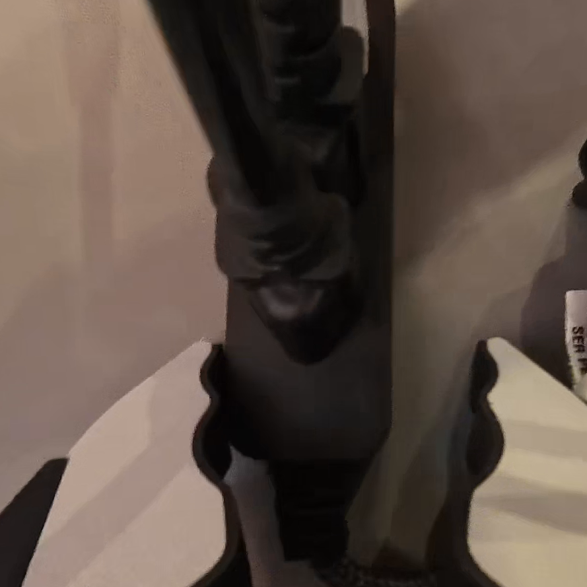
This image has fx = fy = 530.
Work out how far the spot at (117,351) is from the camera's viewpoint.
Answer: That's 5.9 inches.
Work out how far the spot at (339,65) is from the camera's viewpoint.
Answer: That's 3.6 inches.
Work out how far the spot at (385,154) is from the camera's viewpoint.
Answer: That's 5.1 inches.
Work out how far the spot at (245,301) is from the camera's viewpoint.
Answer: That's 4.7 inches.
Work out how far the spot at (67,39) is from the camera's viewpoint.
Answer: That's 6.9 inches.
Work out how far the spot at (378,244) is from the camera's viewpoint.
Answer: That's 4.7 inches.
